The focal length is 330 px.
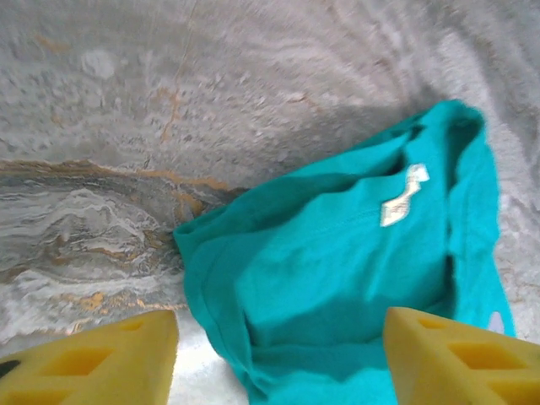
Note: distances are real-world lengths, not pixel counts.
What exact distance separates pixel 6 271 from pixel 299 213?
0.330 ft

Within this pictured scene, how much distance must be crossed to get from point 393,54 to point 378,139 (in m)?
0.061

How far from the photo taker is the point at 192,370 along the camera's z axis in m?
0.141

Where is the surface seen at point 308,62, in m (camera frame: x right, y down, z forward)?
(0.017, -0.069, 0.162)

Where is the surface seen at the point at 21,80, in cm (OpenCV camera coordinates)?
(-8.0, -3.9, 10.4)

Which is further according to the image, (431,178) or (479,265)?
(479,265)

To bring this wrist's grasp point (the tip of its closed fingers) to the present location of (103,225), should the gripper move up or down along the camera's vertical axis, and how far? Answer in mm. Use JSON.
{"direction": "up", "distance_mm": 27}

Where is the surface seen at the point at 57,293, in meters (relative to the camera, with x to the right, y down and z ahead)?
(-0.075, 0.031, 0.113)

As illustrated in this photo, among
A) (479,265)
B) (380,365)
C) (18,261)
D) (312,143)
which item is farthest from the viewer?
(479,265)

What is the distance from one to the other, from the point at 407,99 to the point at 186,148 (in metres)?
0.143

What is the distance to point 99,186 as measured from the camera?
0.385ft

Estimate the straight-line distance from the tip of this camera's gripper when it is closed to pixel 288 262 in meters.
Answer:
0.045

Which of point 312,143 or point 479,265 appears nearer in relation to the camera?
point 312,143

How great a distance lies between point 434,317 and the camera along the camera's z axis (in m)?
0.082

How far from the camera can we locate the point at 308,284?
145 mm

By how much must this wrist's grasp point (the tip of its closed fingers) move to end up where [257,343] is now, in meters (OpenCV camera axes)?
(-0.008, 0.020, 0.036)

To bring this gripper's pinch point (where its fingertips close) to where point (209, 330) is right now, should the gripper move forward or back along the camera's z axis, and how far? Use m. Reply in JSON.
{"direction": "forward", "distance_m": 0.026}

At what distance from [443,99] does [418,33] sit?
47 mm

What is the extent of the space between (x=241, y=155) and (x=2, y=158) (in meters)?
0.083

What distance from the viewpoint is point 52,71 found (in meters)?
0.108

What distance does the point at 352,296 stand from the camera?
0.529 ft

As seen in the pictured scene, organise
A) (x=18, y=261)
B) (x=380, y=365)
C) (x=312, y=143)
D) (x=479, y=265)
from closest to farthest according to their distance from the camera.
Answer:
(x=18, y=261) < (x=380, y=365) < (x=312, y=143) < (x=479, y=265)

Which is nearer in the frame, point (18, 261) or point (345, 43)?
point (18, 261)

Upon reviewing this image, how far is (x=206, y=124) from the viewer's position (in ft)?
0.449

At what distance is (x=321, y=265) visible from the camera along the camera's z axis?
150 mm

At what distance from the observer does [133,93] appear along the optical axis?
4.78 inches

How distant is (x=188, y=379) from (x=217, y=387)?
16 millimetres
